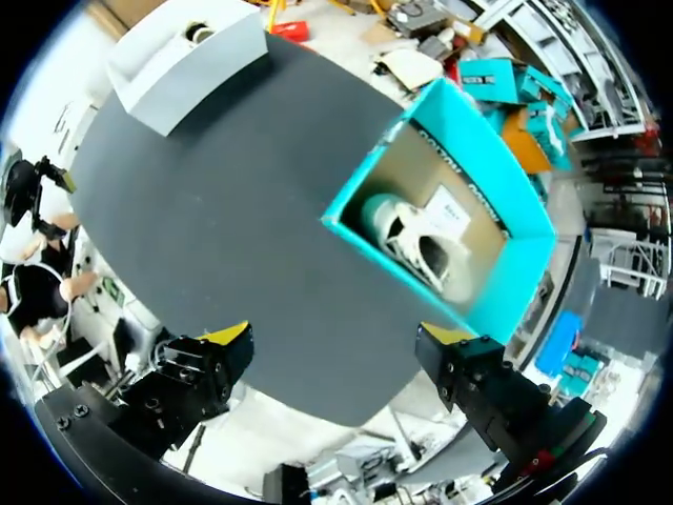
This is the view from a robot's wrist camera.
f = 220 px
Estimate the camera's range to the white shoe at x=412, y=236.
Roughly 32.5 cm from the viewpoint.
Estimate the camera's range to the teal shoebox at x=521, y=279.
Roughly 35.0 cm from the viewpoint.
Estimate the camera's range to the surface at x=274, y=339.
Roughly 39.9 cm from the viewpoint.
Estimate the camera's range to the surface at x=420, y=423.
Roughly 123.9 cm from the viewpoint.
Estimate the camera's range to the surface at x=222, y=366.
Roughly 7.6 cm from the viewpoint.
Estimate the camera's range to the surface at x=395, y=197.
Roughly 36.5 cm from the viewpoint.
